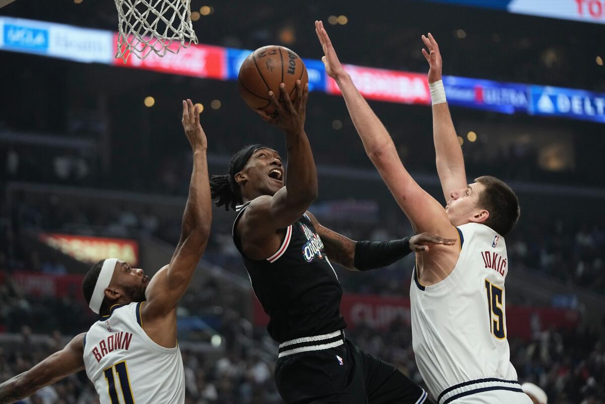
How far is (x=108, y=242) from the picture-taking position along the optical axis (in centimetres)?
1972

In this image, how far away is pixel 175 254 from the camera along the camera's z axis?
13.8 ft

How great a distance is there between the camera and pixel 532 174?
92.0ft

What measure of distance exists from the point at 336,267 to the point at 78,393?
941 cm

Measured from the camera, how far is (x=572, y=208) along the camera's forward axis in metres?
29.4

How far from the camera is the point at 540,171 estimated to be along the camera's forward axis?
2838 centimetres

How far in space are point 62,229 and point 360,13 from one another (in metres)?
10.3

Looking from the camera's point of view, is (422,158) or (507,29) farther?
(422,158)

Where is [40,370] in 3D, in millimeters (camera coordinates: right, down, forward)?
(-1516, 973, 4445)

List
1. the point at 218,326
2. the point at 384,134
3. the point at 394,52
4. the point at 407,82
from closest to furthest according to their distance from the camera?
the point at 384,134, the point at 218,326, the point at 407,82, the point at 394,52

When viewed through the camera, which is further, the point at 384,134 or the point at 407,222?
the point at 407,222

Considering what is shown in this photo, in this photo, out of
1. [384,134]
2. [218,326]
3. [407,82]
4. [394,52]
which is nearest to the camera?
[384,134]

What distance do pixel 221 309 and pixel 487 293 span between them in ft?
40.7

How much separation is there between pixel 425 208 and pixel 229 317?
11.8 m

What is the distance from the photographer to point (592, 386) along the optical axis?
567 inches

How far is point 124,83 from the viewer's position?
83.0ft

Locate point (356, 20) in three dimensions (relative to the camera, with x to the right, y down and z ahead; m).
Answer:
(1.64, -5.48, 23.27)

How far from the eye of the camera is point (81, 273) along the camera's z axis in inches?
676

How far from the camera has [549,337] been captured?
1786 centimetres

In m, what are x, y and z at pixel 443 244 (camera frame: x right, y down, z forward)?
(0.68, 0.20, 3.69)

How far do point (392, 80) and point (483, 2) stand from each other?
421 cm

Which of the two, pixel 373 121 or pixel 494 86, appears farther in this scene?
pixel 494 86

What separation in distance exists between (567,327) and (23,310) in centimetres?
1302
